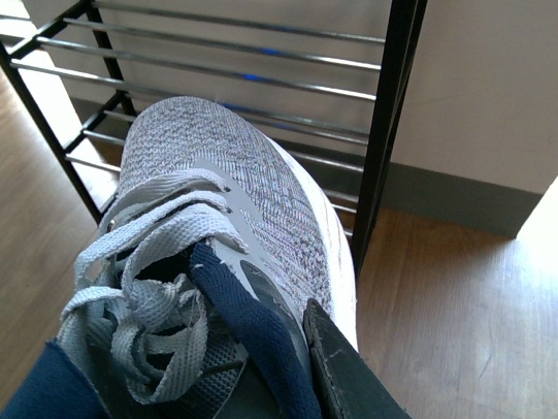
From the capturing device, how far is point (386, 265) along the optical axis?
0.73 m

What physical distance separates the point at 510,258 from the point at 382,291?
24.6 centimetres

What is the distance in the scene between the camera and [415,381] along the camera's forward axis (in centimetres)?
60.2

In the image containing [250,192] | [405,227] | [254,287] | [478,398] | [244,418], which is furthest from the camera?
[405,227]

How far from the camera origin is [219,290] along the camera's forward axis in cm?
7.9

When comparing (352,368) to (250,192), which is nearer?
(352,368)

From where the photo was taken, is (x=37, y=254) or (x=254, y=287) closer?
(x=254, y=287)

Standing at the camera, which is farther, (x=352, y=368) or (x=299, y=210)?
(x=299, y=210)

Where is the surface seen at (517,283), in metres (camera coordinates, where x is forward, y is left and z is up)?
(0.706, -0.406, -0.126)

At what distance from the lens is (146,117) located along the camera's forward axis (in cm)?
20.2

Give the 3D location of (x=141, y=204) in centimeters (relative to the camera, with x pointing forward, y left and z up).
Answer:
(11.5, 3.9, 0.1)

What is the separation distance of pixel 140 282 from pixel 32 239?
861mm

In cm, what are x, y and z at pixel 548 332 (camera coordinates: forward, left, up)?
(64.8, -42.3, -19.4)

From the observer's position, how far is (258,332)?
74 mm

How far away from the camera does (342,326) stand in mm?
134

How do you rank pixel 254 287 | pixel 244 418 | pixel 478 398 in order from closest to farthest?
pixel 244 418
pixel 254 287
pixel 478 398

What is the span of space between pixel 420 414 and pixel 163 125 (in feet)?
1.85

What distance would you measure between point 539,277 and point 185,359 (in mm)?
788

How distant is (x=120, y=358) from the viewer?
3.56 inches

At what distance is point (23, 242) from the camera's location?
81.0 centimetres

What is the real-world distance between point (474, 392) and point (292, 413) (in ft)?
2.10

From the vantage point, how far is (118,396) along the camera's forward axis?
0.297 ft
